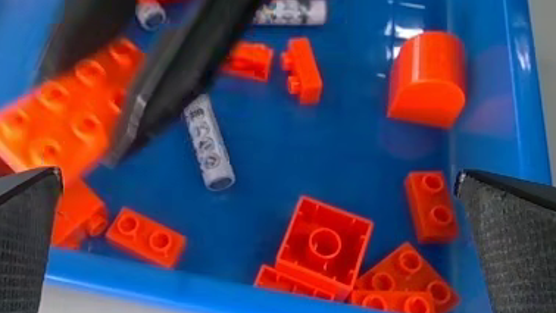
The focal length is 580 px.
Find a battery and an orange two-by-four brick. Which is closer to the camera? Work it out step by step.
Battery: at (211, 152), depth ≈ 25.1 cm
Orange two-by-four brick: at (61, 125), depth ≈ 19.3 cm
Compare the depths: 19.3 < 25.1
Closer to the camera: orange two-by-four brick
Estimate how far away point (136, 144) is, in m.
0.191
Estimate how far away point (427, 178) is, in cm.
24.6
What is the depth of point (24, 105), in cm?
19.3
